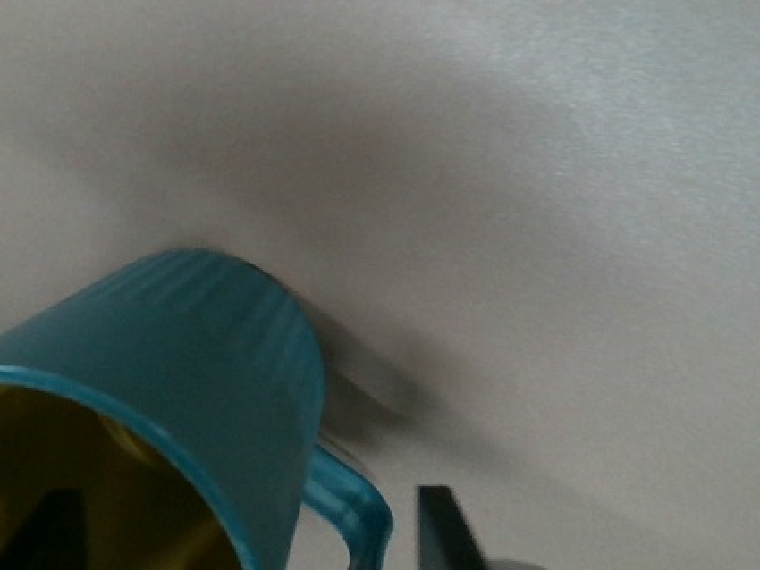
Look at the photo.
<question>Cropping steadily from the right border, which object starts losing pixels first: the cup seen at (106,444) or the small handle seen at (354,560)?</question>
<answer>the small handle</answer>
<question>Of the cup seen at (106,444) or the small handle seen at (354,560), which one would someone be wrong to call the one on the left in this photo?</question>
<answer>the small handle</answer>
